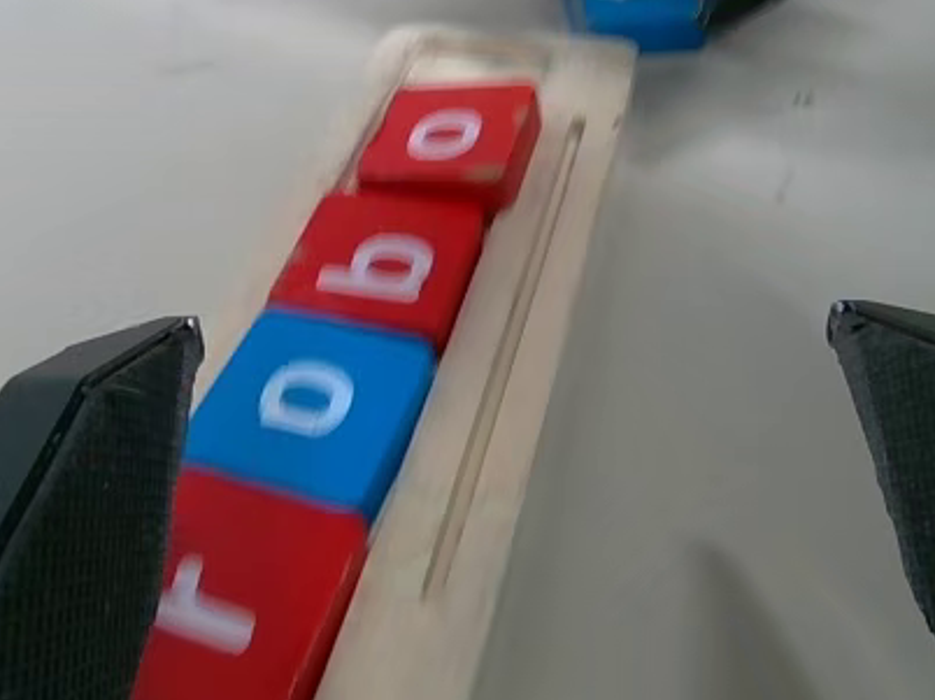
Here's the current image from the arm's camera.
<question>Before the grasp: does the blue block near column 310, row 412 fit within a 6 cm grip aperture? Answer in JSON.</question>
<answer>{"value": true}</answer>
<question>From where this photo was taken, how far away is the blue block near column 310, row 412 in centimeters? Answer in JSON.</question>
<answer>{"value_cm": 13.8}</answer>
